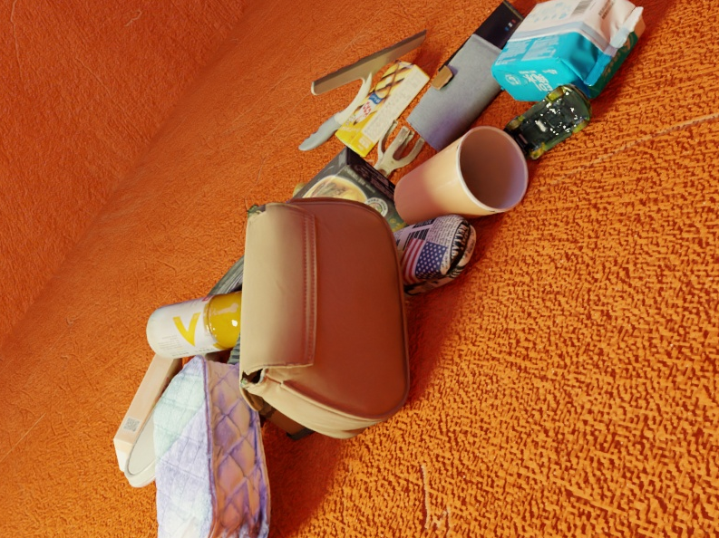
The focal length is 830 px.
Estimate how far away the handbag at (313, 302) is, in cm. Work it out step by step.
Endpoints: (323, 197), (323, 435)
Physical size ≈ 20.2 cm
Size in pixels = 435 − 197 = 238 px
Distance = focal length × physical size / size in pixels = 830 × 20.2 / 238 = 70.4 cm
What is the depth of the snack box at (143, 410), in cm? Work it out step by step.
Endpoints: (177, 358), (119, 467)
Physical size ≈ 15.8 cm
Size in pixels = √((177 − 119)² + (467 − 358)²) = 123 px
Distance = focal length × physical size / size in pixels = 830 × 15.8 / 123 = 106.6 cm
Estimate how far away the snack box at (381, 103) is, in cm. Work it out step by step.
Endpoints: (414, 64), (348, 147)
Physical size ≈ 14.5 cm
Size in pixels = √((414 − 348)² + (147 − 64)²) = 106 px
Distance = focal length × physical size / size in pixels = 830 × 14.5 / 106 = 113.5 cm
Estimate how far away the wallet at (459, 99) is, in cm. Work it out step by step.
Endpoints: (498, 47), (421, 137)
Physical size ≈ 13.5 cm
Size in pixels = √((498 − 421)² + (137 − 47)²) = 118 px
Distance = focal length × physical size / size in pixels = 830 × 13.5 / 118 = 95.0 cm
